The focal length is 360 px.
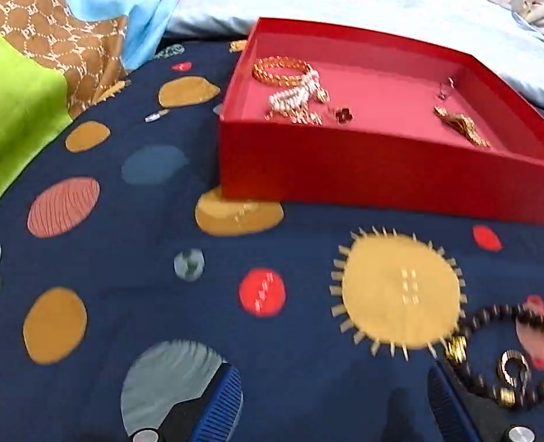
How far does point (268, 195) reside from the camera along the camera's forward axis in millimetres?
189

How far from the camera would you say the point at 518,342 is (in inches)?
5.41

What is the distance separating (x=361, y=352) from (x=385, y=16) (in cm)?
52.0

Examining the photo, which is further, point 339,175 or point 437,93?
point 437,93

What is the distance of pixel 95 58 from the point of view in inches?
11.81

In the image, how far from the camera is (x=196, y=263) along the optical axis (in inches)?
6.37

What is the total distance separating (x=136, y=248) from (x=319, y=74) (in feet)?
0.83

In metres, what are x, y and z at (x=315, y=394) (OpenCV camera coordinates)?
(0.015, 0.064, 0.121)

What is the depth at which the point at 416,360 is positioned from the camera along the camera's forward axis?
132 mm

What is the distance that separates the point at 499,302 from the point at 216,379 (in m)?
0.15

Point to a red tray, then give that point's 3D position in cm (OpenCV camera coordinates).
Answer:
[392,184], at (6.3, -2.0, 18.2)

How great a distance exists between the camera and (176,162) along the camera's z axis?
218 millimetres

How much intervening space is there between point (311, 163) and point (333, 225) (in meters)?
0.04

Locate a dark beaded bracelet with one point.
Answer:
(508, 353)

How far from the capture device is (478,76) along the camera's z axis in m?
0.32

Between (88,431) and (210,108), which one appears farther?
(210,108)

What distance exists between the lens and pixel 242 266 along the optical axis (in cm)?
16.2

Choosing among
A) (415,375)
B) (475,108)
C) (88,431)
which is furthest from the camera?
(475,108)

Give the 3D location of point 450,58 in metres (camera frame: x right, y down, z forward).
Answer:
(0.191, -0.194, 0.341)
